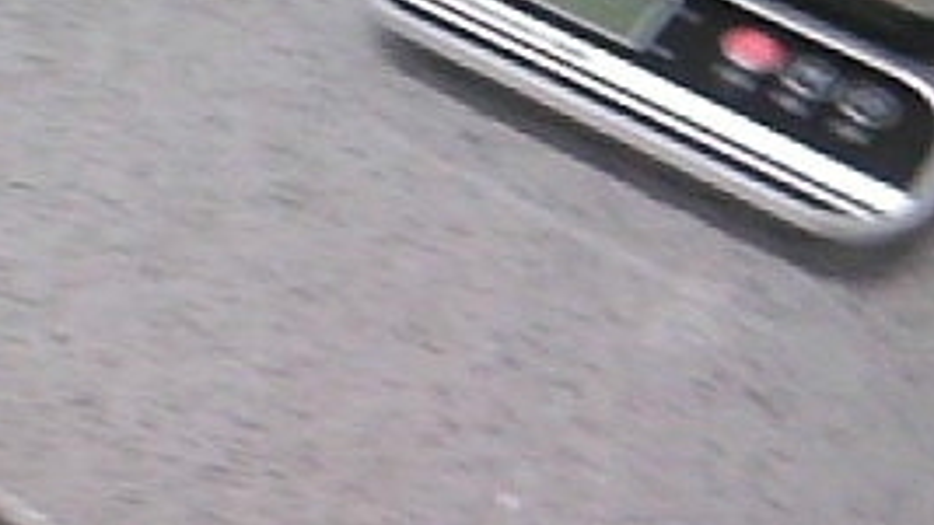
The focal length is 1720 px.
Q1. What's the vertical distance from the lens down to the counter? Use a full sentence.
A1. The camera is 305 mm above the counter.

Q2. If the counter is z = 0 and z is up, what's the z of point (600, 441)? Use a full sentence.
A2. Measured up from the counter, point (600, 441) is at 0 mm.

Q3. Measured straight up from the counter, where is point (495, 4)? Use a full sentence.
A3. Point (495, 4) is 22 mm above the counter.

